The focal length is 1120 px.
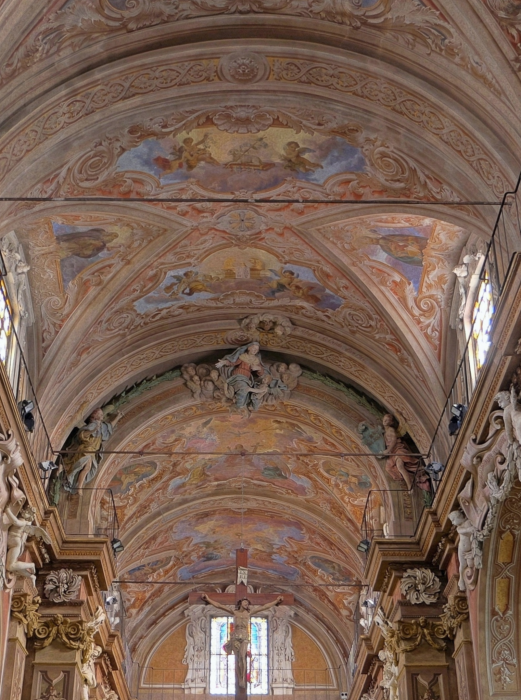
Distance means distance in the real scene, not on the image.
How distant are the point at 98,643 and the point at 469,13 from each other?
13.6 m

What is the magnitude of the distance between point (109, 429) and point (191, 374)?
186 cm

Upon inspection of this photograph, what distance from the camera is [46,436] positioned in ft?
61.3

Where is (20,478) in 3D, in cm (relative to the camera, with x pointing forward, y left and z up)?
(1600, 345, -185)

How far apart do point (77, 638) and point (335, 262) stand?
7.43 m

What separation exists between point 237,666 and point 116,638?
319cm

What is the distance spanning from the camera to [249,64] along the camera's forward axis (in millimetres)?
14736

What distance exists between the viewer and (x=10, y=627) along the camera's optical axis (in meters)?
15.7

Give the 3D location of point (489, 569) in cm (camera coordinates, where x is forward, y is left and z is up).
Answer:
(1521, -310, -298)

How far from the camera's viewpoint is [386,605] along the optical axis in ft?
64.0

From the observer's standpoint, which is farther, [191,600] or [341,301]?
[191,600]

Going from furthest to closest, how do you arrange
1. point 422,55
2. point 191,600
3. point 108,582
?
point 191,600
point 108,582
point 422,55

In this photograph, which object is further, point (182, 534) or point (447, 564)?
point (182, 534)

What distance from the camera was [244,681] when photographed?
23.1 meters

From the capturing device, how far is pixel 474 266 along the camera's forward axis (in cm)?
1653

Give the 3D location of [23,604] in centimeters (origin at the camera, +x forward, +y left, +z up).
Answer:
(1651, 353, -378)

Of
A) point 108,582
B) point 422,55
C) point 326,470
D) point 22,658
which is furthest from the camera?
point 326,470

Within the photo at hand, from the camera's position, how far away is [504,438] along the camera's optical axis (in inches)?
534

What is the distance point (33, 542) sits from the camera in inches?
686

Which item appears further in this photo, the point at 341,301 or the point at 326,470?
the point at 326,470

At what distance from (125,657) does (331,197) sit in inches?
638

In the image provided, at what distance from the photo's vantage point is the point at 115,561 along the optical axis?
961 inches

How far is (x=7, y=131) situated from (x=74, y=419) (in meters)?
7.08
